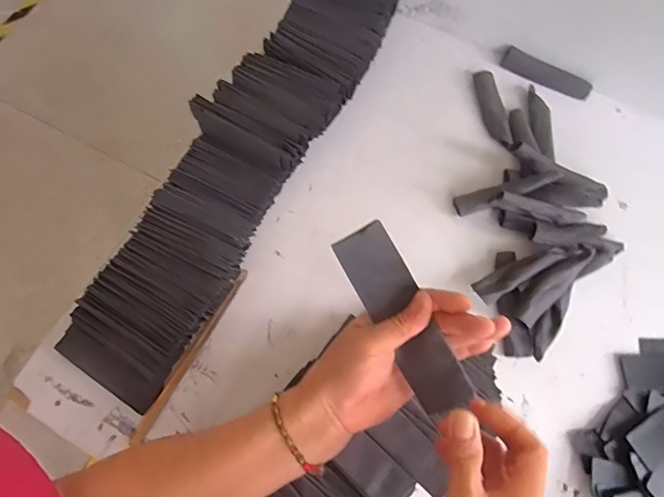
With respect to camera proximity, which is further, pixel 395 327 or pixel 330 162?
pixel 330 162

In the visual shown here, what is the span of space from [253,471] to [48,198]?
143.6 cm

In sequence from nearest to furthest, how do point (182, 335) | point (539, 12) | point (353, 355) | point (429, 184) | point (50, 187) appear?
point (353, 355)
point (182, 335)
point (429, 184)
point (539, 12)
point (50, 187)

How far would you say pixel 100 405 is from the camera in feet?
2.024

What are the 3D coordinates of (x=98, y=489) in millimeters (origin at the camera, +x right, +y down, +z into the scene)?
(-174, 179, 340)

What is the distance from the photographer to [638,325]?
643 mm

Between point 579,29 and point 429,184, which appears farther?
point 579,29

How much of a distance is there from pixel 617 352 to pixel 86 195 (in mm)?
1492

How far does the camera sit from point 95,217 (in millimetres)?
1468

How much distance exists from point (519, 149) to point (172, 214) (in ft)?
1.726

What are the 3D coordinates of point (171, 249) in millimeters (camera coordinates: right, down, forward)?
(-230, 1, 644)

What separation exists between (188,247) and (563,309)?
53.9 centimetres

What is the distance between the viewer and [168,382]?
0.619 m

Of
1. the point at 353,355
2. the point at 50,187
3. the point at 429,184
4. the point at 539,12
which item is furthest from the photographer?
the point at 50,187

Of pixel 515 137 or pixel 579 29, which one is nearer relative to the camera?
pixel 515 137

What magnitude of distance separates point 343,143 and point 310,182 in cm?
9.5

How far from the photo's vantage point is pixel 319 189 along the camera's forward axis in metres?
0.720

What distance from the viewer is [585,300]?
25.78 inches

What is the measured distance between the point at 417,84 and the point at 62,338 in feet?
2.250

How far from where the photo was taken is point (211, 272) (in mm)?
632

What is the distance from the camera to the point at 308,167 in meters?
0.736

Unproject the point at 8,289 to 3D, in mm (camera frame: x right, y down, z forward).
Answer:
(-1053, 133, 1463)

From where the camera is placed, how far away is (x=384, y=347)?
0.335 meters
